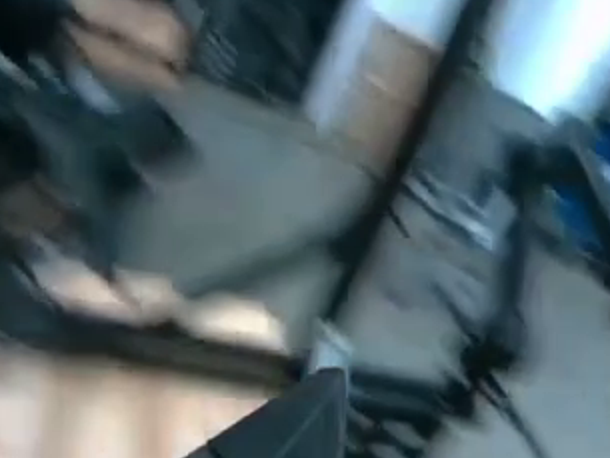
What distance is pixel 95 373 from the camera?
0.716 m

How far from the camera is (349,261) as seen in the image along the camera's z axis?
725 mm

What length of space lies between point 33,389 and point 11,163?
360 mm

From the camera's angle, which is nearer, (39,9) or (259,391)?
(39,9)

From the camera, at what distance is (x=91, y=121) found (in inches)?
14.59

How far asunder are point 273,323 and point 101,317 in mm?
231

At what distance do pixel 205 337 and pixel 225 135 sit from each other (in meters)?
3.577

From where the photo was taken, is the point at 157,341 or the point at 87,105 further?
the point at 157,341

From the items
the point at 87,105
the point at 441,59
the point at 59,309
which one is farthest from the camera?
the point at 59,309

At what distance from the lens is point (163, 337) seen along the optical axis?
2.562ft

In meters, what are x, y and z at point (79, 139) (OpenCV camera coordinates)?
(-0.114, -0.045, 0.370)

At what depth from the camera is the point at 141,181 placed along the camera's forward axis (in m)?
0.395

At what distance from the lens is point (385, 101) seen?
16.947 feet

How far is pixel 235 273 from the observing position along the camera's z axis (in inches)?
28.61

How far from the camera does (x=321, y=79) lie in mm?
5020

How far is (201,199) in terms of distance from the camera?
132.72 inches

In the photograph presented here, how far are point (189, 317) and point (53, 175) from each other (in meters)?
0.472

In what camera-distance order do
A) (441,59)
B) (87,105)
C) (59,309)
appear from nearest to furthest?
(87,105) → (441,59) → (59,309)

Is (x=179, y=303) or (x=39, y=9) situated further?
(x=179, y=303)

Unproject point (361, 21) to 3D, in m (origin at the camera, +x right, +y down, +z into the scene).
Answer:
(0.436, -1.538, 4.963)

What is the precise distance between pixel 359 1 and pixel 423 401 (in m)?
4.504

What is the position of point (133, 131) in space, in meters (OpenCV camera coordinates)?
(-0.091, -0.052, 0.383)

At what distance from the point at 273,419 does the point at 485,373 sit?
31.97 inches
